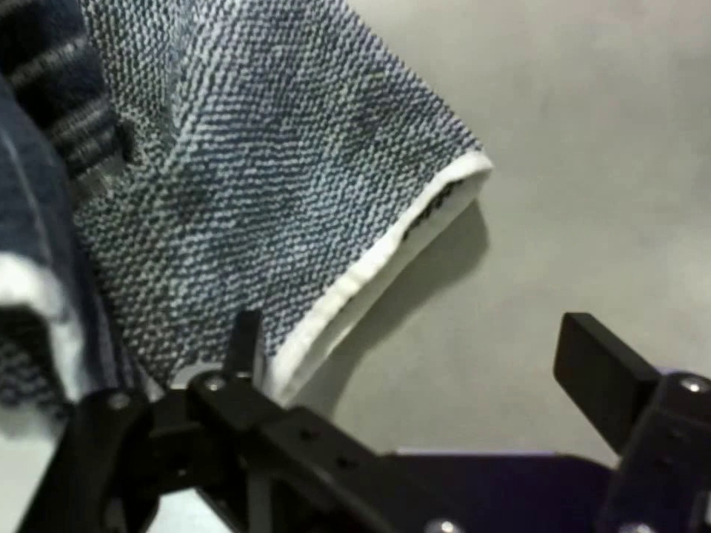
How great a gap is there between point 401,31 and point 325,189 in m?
0.084

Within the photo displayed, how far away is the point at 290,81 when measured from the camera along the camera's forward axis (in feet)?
0.638

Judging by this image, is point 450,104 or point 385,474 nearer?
point 385,474

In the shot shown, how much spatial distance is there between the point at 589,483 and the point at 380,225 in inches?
4.60

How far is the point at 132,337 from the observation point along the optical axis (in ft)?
0.533

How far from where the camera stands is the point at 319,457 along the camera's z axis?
0.281 feet

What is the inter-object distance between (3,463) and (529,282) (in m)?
0.216

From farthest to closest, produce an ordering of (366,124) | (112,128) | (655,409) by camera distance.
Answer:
(366,124)
(112,128)
(655,409)

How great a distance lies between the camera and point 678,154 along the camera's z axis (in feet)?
0.780

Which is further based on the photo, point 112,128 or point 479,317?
point 479,317

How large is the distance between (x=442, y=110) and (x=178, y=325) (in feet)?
0.398

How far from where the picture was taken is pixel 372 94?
20.2 cm

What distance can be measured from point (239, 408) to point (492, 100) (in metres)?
0.178

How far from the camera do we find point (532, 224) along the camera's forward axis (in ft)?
0.747

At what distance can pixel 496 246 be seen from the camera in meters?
0.225

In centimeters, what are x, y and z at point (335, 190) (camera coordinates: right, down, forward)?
(-0.8, -2.7, 19.5)

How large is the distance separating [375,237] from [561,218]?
0.086m

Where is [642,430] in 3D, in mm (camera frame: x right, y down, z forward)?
(49, 28, 97)

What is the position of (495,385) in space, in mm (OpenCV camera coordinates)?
(55, 47, 219)

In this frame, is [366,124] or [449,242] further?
[449,242]

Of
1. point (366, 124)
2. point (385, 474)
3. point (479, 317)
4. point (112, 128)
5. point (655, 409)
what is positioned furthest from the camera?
point (479, 317)

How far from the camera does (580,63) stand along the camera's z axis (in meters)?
0.237

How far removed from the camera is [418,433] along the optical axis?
21.4cm
